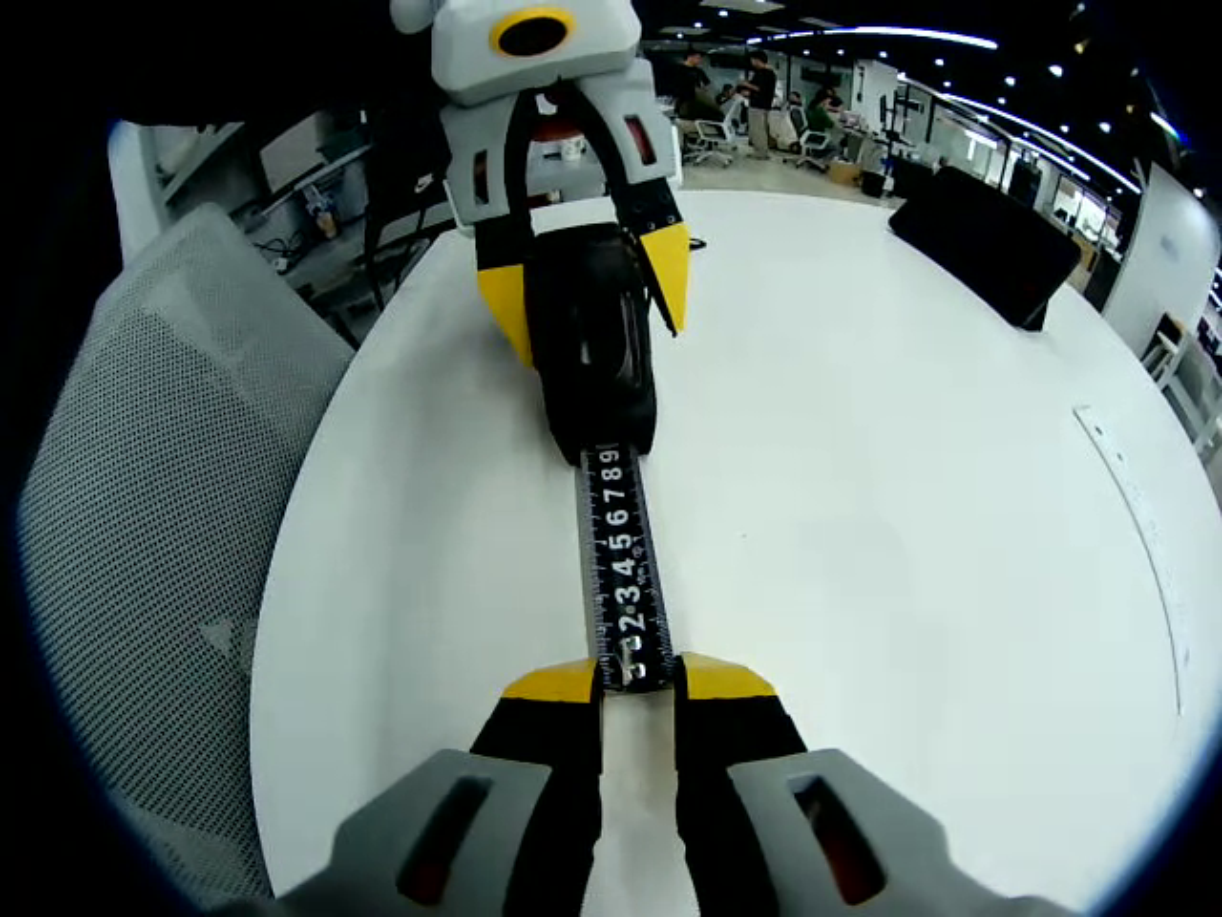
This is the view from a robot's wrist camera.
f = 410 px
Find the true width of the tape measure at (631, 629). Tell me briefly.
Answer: 23 mm wide.
